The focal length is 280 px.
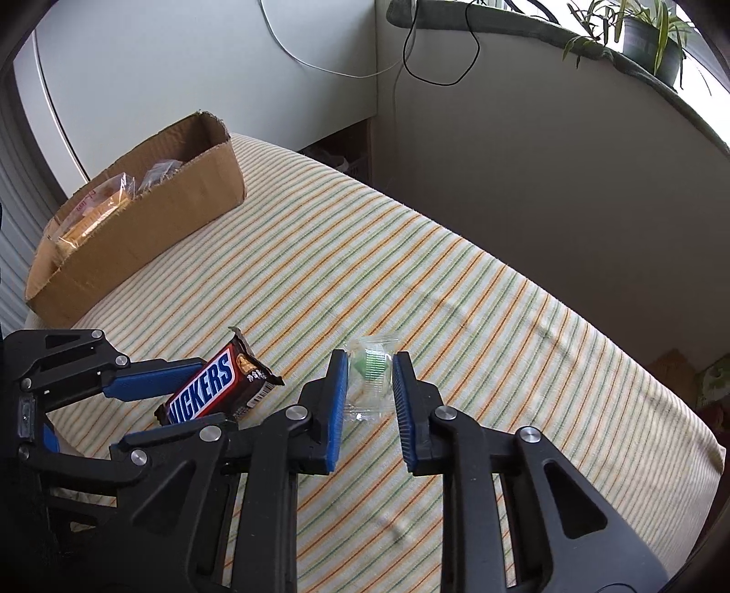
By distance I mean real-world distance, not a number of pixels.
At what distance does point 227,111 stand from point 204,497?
49.2 centimetres

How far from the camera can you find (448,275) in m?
0.175

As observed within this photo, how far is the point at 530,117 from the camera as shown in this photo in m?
0.359

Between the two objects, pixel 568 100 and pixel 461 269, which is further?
pixel 568 100

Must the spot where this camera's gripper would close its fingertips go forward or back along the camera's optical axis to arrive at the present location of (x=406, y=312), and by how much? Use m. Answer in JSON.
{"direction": "forward", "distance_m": 0.033}

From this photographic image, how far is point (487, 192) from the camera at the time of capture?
0.529 metres

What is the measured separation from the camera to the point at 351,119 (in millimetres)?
565

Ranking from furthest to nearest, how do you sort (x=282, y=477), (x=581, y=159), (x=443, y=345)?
(x=581, y=159)
(x=443, y=345)
(x=282, y=477)

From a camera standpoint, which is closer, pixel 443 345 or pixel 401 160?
pixel 443 345

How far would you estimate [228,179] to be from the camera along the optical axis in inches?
7.76

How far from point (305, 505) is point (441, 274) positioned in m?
0.156

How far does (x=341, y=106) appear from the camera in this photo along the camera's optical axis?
1.708 ft

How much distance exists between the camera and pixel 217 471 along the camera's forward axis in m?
0.053

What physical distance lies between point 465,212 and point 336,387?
1.996ft

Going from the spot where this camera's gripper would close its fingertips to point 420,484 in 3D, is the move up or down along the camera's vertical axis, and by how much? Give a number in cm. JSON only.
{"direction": "down", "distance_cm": 5.8}

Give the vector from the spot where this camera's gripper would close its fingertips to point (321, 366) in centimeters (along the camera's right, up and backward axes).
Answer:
(-2.5, -0.5, -1.7)

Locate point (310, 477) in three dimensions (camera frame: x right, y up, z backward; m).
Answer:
(-0.027, -0.093, -0.113)

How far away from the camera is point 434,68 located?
41.2 cm

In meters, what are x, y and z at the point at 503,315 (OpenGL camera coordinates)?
(0.084, -0.017, -0.158)

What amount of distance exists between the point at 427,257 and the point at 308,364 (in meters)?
0.102

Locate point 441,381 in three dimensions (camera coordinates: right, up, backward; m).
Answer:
(0.040, -0.049, -0.139)

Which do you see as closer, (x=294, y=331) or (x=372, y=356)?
(x=372, y=356)

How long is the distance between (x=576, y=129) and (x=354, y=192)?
41.0 cm

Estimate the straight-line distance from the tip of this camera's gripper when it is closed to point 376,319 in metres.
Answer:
0.037

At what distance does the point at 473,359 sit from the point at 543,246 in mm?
496

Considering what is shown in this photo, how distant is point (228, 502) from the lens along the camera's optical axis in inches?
2.06

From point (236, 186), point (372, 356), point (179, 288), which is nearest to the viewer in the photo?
point (372, 356)
